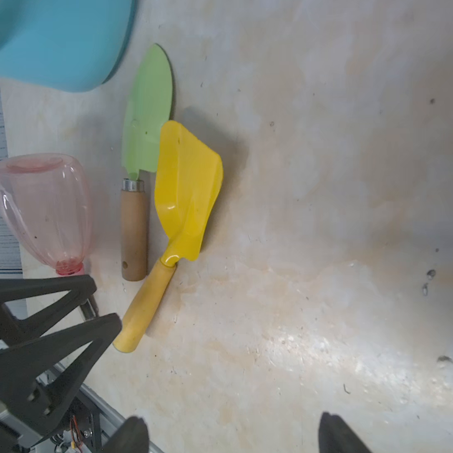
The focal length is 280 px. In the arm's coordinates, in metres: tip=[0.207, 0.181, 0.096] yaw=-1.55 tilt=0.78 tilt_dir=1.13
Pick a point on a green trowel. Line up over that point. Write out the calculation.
Green trowel: pixel (152, 91)
Going straight down, the gripper lands at: (335, 341)
Offset right in the image ≈ -0.156 m
Offset up in the image ≈ 0.157 m
Image right, in the arm's axes = (cos(yaw), sin(yaw)) = (cos(-1.55), sin(-1.55)) = (0.021, -1.000)
Image up, in the arm's axes = (-sin(yaw), cos(yaw)) = (1.000, 0.021)
Move = offset right × image right + offset up × image up = -0.156 × (0.021, -1.000) + 0.157 × (1.000, 0.021) = (0.154, 0.159) m
Goal = tip + move = (0.207, 0.181) + (0.154, 0.159) = (0.361, 0.340) m
Distance to move = √(0.154² + 0.159²) = 0.221 m
Lined up before moving (within 0.02 m)? 0.221 ≥ 0.02, so no
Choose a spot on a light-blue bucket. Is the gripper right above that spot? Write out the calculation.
Light-blue bucket: pixel (51, 40)
Going straight down, the gripper lands at: (335, 341)
Offset right in the image ≈ -0.192 m
Offset up in the image ≈ 0.181 m
Image right, in the arm's axes = (cos(yaw), sin(yaw)) = (cos(-1.55), sin(-1.55)) = (0.021, -1.000)
Image up, in the arm's axes = (-sin(yaw), cos(yaw)) = (1.000, 0.021)
Move = offset right × image right + offset up × image up = -0.192 × (0.021, -1.000) + 0.181 × (1.000, 0.021) = (0.177, 0.196) m
Goal = tip + move = (0.207, 0.181) + (0.177, 0.196) = (0.384, 0.377) m
Distance to move = √(0.177² + 0.196²) = 0.264 m
Lined up (within 0.02 m)? 0.264 ≥ 0.02, so no
